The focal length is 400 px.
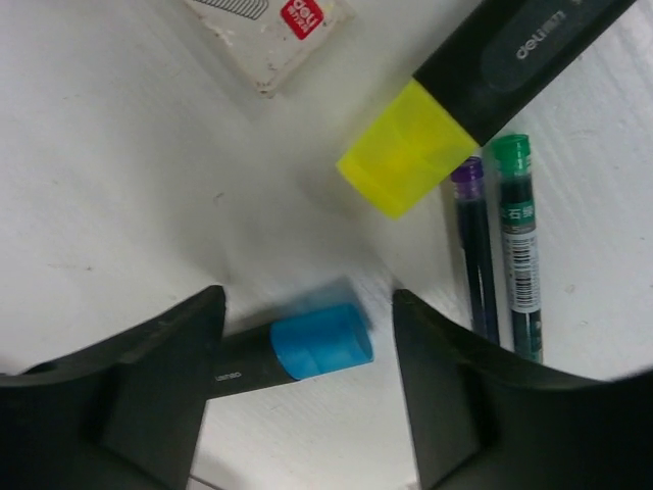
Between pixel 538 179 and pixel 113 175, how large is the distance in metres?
0.14

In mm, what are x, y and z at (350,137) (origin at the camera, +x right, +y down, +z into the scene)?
(9, -35, 122)

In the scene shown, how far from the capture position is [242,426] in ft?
0.64

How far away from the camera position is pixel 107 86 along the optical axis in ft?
0.40

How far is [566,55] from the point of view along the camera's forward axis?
92mm

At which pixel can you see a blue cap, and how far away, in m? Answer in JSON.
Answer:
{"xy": [318, 342], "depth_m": 0.143}

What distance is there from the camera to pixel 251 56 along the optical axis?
0.10 metres

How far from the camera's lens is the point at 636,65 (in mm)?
104

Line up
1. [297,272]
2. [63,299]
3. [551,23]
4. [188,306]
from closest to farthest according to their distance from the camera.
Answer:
[551,23]
[188,306]
[297,272]
[63,299]

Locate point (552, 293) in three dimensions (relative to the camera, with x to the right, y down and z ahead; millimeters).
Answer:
(81, 15, 139)

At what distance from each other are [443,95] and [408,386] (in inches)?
3.35

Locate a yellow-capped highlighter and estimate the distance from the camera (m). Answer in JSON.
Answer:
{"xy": [400, 161], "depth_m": 0.107}

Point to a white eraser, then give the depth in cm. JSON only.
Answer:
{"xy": [273, 30], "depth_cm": 9.8}

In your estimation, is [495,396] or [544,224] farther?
[544,224]

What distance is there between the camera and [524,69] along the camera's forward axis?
0.305 feet

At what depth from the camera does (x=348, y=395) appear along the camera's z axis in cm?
17.5

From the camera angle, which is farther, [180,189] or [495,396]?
[180,189]

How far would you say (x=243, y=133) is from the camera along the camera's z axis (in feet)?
0.41

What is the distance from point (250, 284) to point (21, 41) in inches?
4.12

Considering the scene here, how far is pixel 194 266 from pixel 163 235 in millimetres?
16
